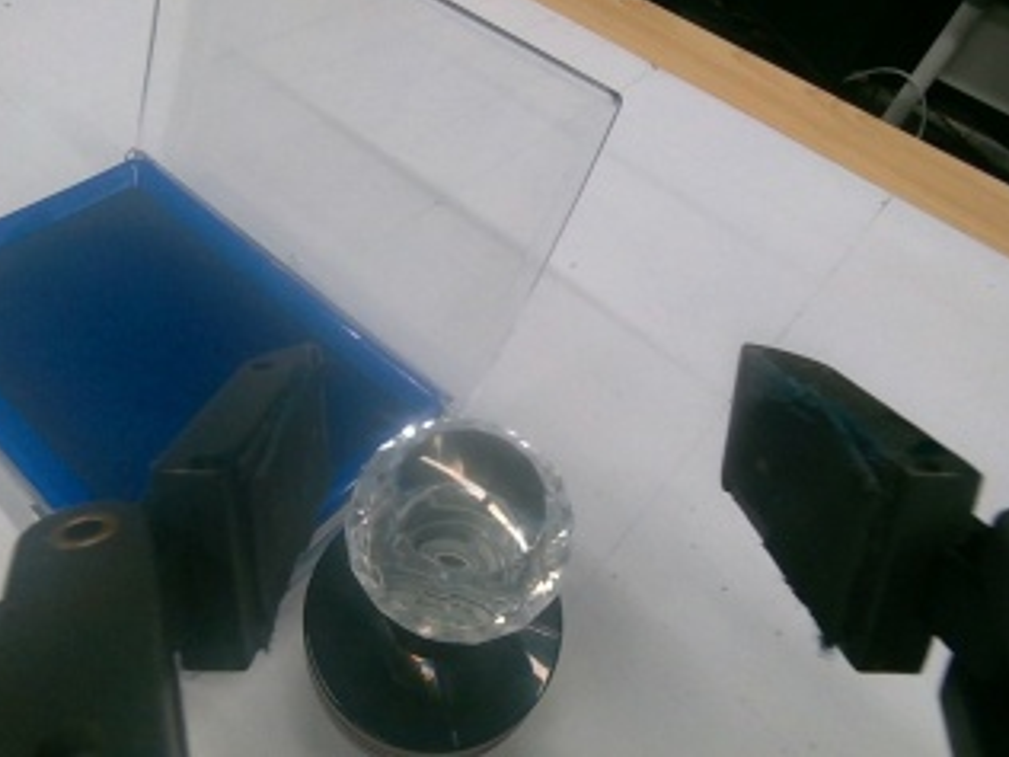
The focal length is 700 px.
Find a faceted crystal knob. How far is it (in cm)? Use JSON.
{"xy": [461, 509], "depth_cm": 10.3}
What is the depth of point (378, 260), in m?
0.19
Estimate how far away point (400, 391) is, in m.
0.18
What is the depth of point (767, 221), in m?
0.27
